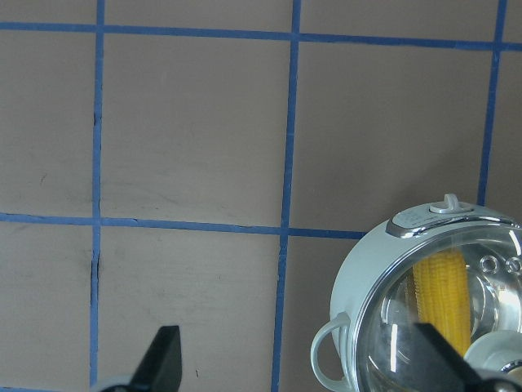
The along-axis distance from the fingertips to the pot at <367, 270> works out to 0.21m.
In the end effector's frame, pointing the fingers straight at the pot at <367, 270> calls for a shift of 0.09m right and 0.04m down.
